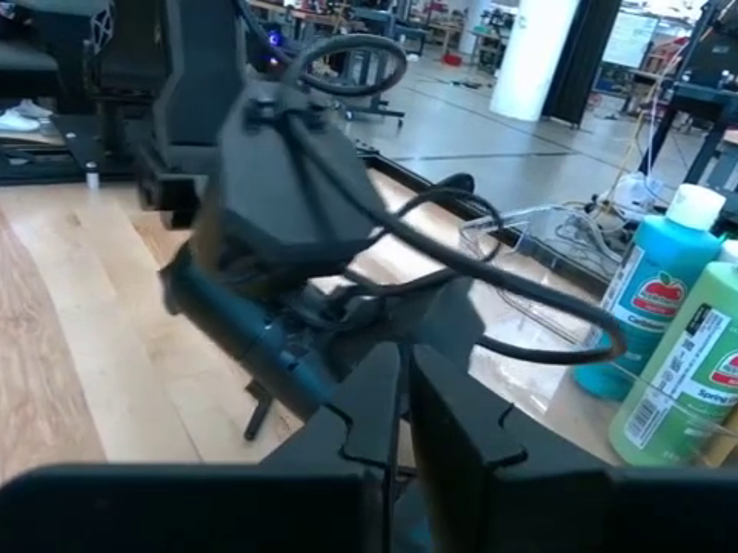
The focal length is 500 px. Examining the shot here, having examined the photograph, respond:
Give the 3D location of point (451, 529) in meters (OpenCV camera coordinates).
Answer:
(0.012, 0.038, 0.075)

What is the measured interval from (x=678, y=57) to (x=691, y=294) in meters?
3.414

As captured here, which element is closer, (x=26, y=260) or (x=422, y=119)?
(x=26, y=260)

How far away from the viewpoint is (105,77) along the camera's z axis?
512 millimetres

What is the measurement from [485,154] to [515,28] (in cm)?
209.6

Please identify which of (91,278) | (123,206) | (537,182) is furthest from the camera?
(537,182)

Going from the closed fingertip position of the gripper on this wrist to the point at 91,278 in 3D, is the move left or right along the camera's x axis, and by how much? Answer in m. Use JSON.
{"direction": "left", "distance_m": 0.232}

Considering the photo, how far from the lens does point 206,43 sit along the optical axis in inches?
9.10

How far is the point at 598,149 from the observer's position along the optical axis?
5378mm

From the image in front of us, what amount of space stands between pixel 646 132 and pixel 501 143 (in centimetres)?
188.9

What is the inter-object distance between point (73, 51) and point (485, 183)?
3443 mm

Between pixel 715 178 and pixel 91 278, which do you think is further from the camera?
pixel 715 178

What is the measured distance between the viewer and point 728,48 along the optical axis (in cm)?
292.9

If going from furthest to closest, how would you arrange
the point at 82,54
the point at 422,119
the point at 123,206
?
the point at 422,119 > the point at 82,54 > the point at 123,206

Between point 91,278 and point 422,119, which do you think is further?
point 422,119

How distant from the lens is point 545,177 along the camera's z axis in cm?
437.2

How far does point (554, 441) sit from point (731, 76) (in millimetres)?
3699

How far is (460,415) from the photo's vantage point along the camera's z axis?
7.2 centimetres

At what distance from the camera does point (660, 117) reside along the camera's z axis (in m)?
3.129

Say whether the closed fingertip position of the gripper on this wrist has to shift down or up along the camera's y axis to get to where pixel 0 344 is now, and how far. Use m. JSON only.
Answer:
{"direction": "down", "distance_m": 0.025}

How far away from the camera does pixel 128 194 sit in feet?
1.786

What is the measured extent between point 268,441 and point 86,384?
11.8 centimetres

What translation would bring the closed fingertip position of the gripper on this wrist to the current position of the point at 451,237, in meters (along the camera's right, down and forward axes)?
(0.093, -0.067, 0.512)

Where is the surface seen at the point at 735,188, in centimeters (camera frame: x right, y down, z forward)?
(208.1, -50.1, 287.4)

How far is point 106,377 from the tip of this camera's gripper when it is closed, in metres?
0.267

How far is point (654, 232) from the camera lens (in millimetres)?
339

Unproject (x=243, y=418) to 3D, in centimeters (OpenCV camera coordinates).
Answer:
(-7.6, 8.7, 30.2)
